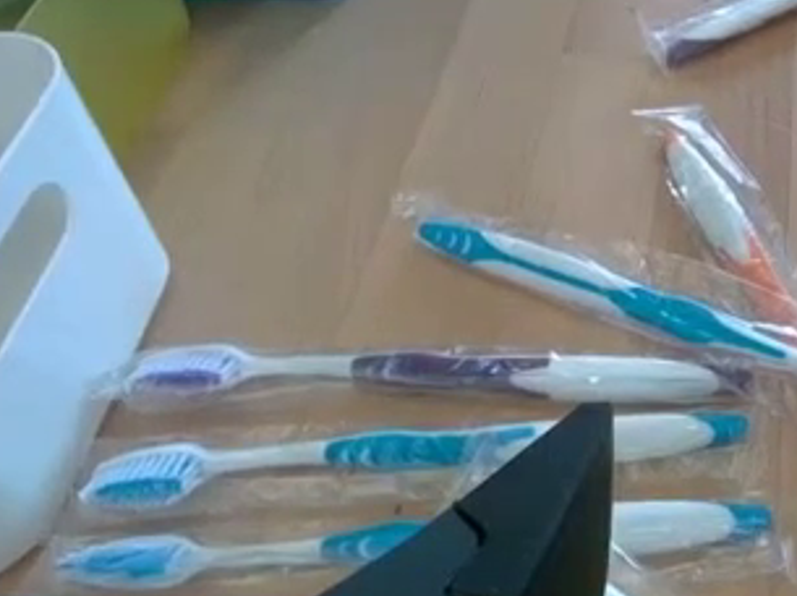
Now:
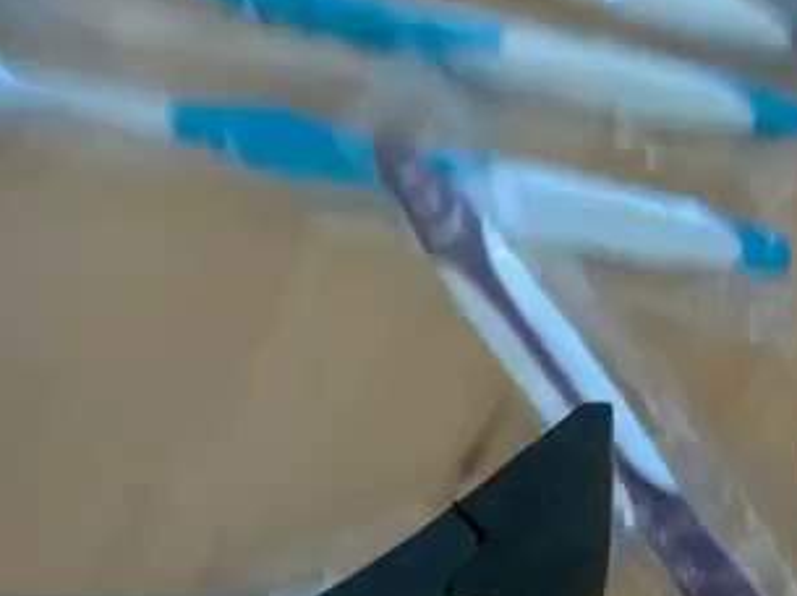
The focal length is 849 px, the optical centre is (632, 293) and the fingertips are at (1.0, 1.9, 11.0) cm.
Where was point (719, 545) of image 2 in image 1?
out of view
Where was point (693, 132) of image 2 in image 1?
[675, 453]
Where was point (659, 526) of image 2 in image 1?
out of view
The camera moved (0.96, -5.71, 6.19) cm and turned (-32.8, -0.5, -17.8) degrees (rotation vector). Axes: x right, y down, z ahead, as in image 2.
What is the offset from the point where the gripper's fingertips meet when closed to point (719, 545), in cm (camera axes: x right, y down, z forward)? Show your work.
Same point in image 1: out of view, so can't triangulate
Estimated depth ≈ 16.0 cm
Right of the camera = (x - centre x) · depth / focal length = (719 - 632) · 16.0 / 849 = 1.6 cm
Down from the camera = (y - centre y) · depth / focal length = (545 - 293) · 16.0 / 849 = 4.7 cm
Offset = (right, down, depth) - fingertips = (1.6, 4.7, 16.0) - (1.0, 1.9, 11.0) = (0.6, 2.8, 5.0) cm
Between the fingers? no
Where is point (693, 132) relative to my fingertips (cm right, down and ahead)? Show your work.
Same point in image 1: (675, 453)
Lens distortion: small
Corrected for the turn = (675, 453) rotated by (32.8, 0.5, 17.8) degrees = (711, -36)
Disparity in y = -36 - 132 = -168 px
Pixels from centre = -36 - 293 = -329 px
Depth = (focal length · move down - pixels from centre · move ahead) / disparity = (849 · (-5.71) - (-329) · 6.19) / (-168) = (-4847.79 - (-2036.51)) / (-168) = -2811.28 / (-168) = 16.7 cm
Right of the camera = (x - centre x) · depth / focal length = (693 - 632) · 16.7 / 849 = 1.2 cm
Down from the camera = (y - centre y) · depth / focal length = (132 - 293) · 16.7 / 849 = -3.2 cm
Offset = (right, down, depth) - fingertips = (1.2, -3.2, 16.7) - (1.0, 1.9, 11.0) = (0.2, -5.1, 5.7) cm
Between the fingers? no
